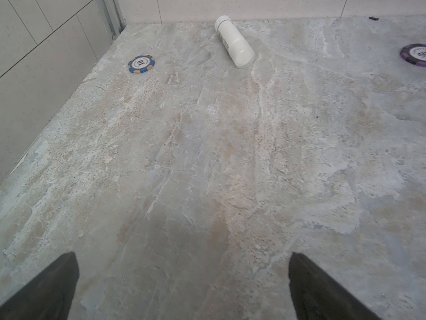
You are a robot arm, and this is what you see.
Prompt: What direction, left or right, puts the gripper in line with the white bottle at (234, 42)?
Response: My answer: right.

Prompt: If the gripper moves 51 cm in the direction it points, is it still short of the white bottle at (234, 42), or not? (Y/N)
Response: N

